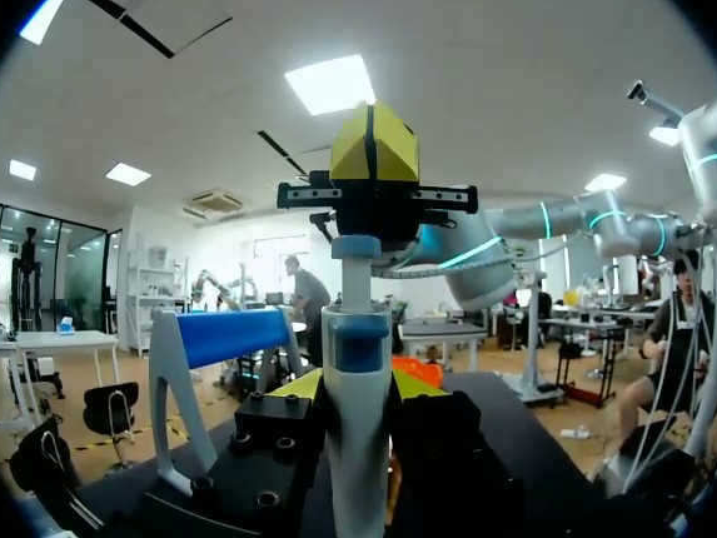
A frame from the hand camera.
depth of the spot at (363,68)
1.489 meters, roughly.
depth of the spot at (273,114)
2.002 meters, roughly.
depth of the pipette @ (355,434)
0.095 meters, roughly.
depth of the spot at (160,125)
1.748 meters, roughly.
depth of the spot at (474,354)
1.972 meters, roughly.
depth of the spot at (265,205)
4.312 meters, roughly.
